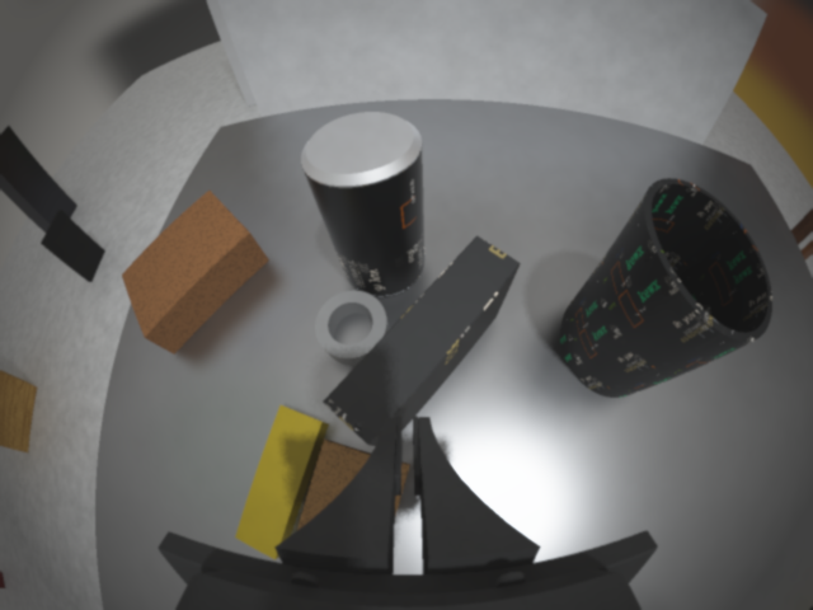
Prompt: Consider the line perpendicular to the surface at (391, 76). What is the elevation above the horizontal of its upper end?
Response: 0 degrees.

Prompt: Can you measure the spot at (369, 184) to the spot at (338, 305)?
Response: 10.6 centimeters.

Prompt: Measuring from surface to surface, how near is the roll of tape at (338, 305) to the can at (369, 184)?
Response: 0.5 centimeters.

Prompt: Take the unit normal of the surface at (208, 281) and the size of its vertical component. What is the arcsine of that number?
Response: 1 degree.

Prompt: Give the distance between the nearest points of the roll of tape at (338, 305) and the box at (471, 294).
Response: 1.8 centimeters.

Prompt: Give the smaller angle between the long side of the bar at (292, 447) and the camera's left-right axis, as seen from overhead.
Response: 73 degrees.

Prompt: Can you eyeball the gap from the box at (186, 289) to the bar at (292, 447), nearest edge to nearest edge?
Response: 11.5 centimeters.

